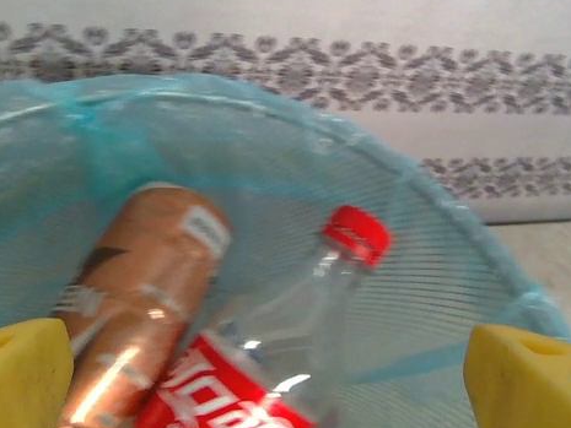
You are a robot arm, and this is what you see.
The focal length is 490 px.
Which of the red-capped bottle at (x=246, y=394) and the brown bottle at (x=127, y=310) sits nearer to my fingertips?
The red-capped bottle
